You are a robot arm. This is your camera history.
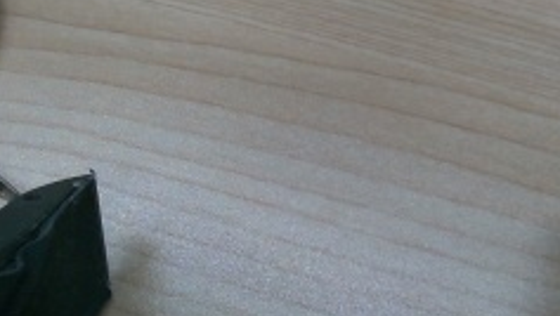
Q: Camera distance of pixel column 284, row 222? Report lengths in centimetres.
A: 10.3cm
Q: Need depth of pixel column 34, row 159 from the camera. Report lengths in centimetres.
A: 11.2cm
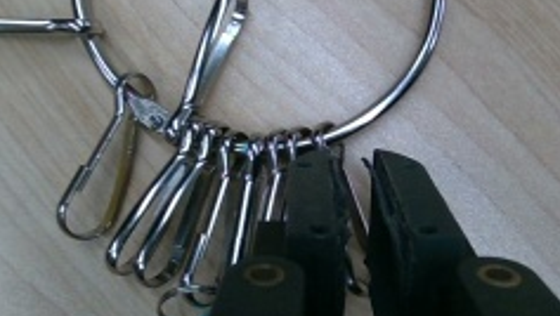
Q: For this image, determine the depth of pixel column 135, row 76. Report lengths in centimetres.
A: 12.2cm
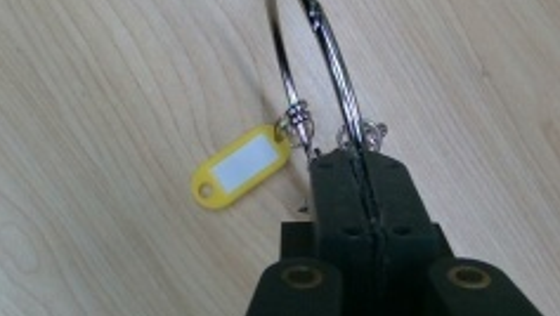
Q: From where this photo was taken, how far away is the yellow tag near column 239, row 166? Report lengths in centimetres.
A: 22.7cm
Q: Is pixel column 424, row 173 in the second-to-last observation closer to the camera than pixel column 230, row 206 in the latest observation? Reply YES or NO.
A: YES
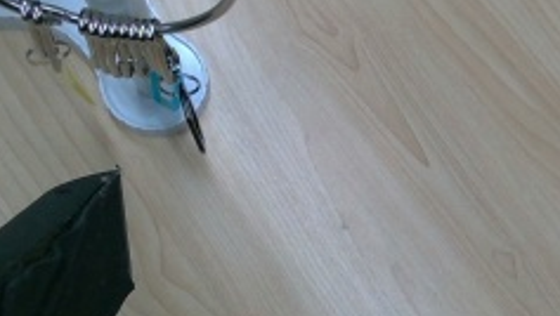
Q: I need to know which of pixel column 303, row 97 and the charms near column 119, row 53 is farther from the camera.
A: pixel column 303, row 97
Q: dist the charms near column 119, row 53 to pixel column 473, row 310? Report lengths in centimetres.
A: 23.5cm
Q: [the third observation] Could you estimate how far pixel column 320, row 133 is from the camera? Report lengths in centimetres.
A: 23.0cm
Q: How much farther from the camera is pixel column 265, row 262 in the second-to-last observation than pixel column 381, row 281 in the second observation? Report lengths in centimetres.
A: 13.8cm
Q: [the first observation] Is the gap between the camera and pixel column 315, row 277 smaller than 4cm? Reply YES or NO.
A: NO
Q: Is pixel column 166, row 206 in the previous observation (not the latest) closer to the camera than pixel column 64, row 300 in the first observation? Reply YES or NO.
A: NO
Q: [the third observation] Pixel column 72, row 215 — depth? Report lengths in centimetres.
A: 22.6cm
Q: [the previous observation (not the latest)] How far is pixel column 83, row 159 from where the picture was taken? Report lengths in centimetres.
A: 22.8cm
